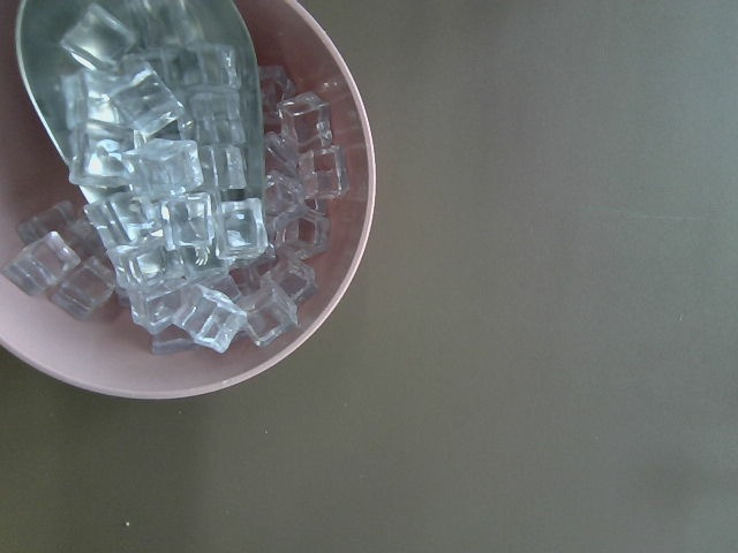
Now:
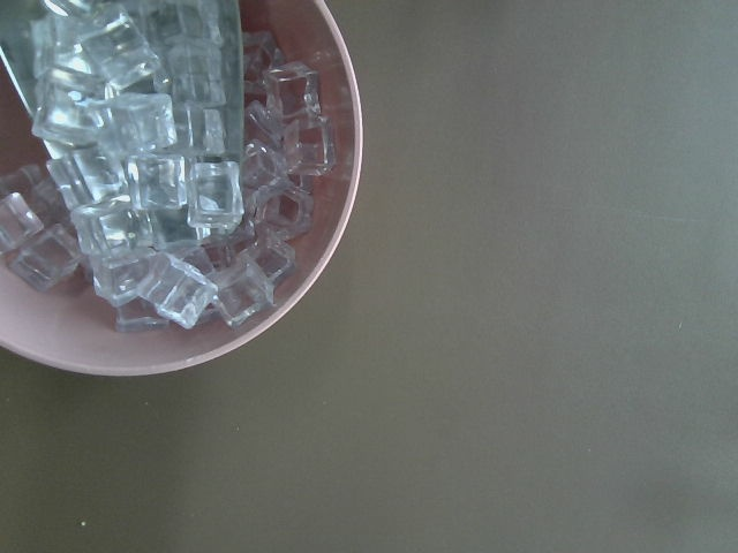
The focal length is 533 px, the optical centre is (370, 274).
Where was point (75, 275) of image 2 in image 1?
[110, 301]
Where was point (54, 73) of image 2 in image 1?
[88, 126]
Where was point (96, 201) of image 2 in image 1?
[131, 239]
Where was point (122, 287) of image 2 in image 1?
[157, 314]
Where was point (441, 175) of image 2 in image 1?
[447, 187]
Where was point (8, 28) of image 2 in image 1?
[41, 83]
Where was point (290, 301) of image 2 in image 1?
[315, 323]
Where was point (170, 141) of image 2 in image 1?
[196, 181]
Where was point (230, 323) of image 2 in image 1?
[258, 343]
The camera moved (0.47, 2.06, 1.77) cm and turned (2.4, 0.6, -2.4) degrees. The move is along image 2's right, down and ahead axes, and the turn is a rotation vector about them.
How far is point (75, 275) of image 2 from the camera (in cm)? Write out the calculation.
Match in image 1: (110, 301)
Lens distortion: small
Without the rotation = (110, 301) rotated by (-2.4, -0.6, 2.4) degrees = (101, 313)
Shift in y = 313 - 275 = 38 px
Pixels from centre = 313 - 274 = 39 px
Depth = (focal length × move down - pixels from centre × move ahead) / shift = (533 × 2.06 - 39 × 1.77) / 38 = (1097.98 - 69.03) / 38 = 1028.95 / 38 = 27.1 cm
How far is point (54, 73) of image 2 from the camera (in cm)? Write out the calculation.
Match in image 1: (88, 126)
Lens distortion: small
Without the rotation = (88, 126) rotated by (-2.4, -0.6, 2.4) degrees = (90, 137)
Shift in y = 137 - 73 = 64 px
Pixels from centre = 137 - 274 = -137 px
Depth = (focal length × move down - pixels from centre × move ahead) / shift = (533 × 2.06 - (-137) × 1.77) / 64 = (1097.98 - (-242.49)) / 64 = 1340.47 / 64 = 20.9 cm
